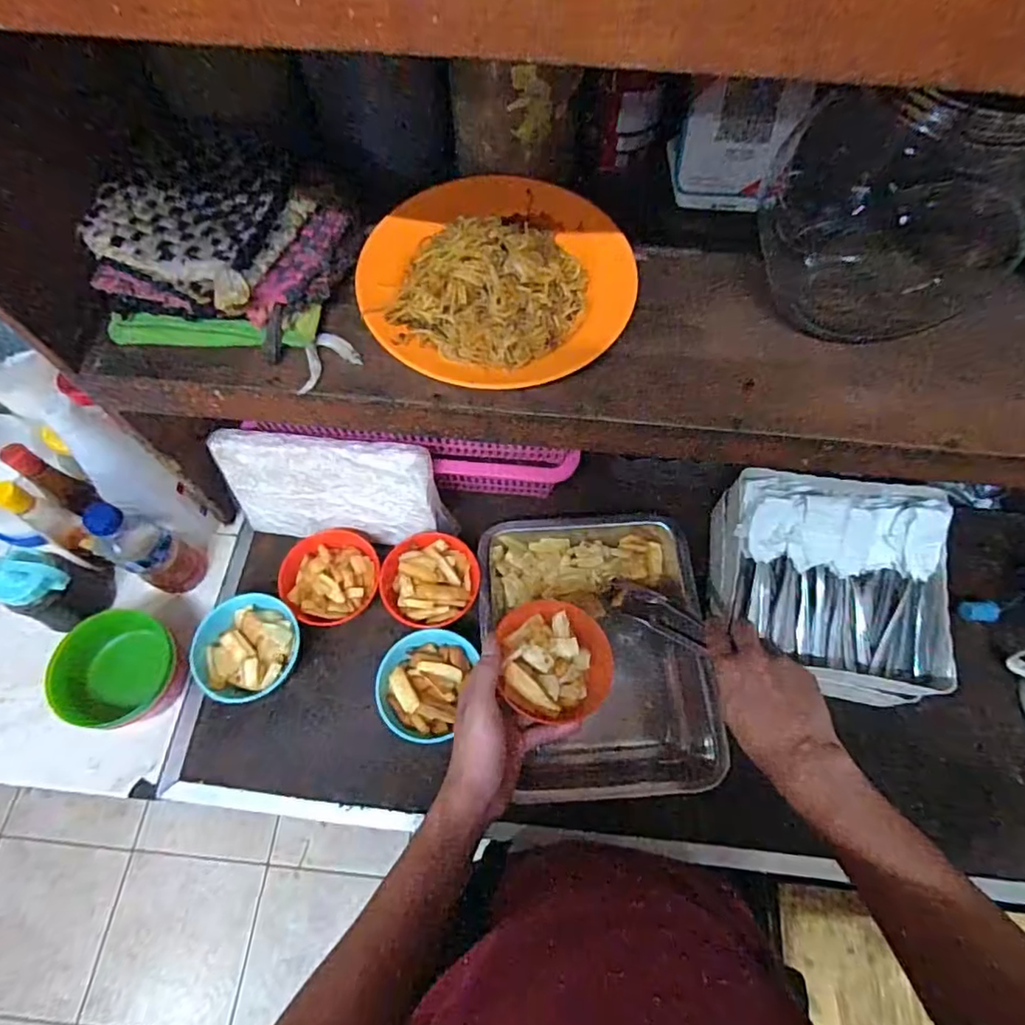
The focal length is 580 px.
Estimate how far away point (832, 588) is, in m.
0.559
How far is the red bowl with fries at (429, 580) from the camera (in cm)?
67.1
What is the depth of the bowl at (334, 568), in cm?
67.5
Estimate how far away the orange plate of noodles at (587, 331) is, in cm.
45.0
